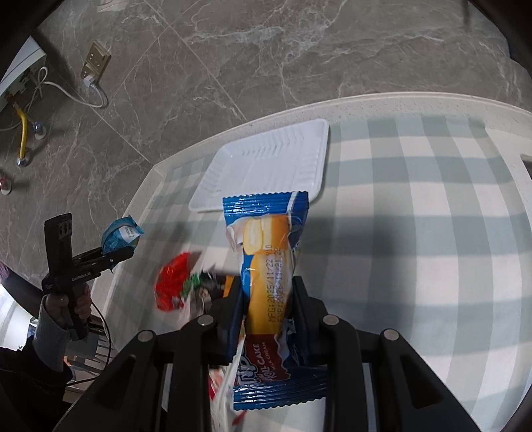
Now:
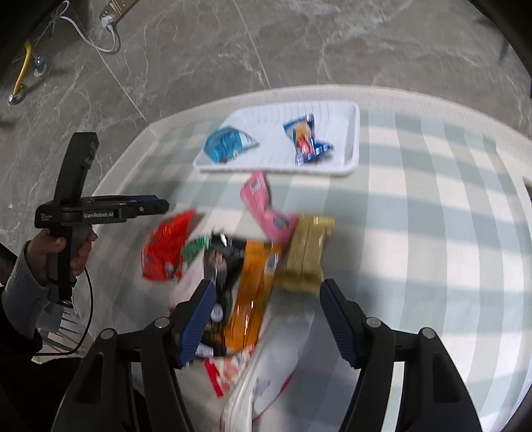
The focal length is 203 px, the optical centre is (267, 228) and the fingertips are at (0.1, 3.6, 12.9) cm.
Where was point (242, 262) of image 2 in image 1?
[223, 294]
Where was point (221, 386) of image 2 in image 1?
[214, 391]
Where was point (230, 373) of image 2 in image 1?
[218, 381]
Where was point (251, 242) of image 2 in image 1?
[231, 277]
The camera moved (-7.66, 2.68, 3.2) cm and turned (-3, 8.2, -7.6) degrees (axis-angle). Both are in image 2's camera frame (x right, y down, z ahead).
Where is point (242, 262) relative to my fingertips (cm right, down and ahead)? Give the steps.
Match in image 1: (223, 294)
Lens distortion: small
Corrected for the turn = (223, 294) rotated by (3, -8.2, 7.6) degrees = (184, 277)
Disparity in x = 184 - 242 = -58 px
Pixels from centre = 184 - 267 = -83 px
Depth = (focal length × move right - pixels from centre × move ahead) / disparity = (203 × (-7.66) - (-83) × 3.2) / (-58) = (-1554.98 - (-265.6)) / (-58) = -1289.38 / (-58) = 22.2 cm
Right of the camera = (x - centre x) × depth / focal length = (242 - 267) × 22.2 / 203 = -2.7 cm
Down from the camera = (y - centre y) × depth / focal length = (262 - 228) × 22.2 / 203 = 3.7 cm
From the fingertips = (right, down, depth) - fingertips = (-2.7, 3.7, 22.2) - (0.1, 3.6, 12.9) = (-2.8, 0.1, 9.3) cm
Is that point where the fingertips would close? no
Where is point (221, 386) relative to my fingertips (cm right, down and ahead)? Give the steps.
Match in image 1: (214, 391)
Lens distortion: too large to triangulate
Depth by eye ≈ 16.1 cm
Right of the camera ≈ -4.8 cm
Down from the camera ≈ 16.7 cm
From the fingertips = (right, down, depth) - fingertips = (-4.8, 16.7, 16.1) - (0.1, 3.6, 12.9) = (-4.9, 13.1, 3.2) cm
Is that point where the fingertips would close? no
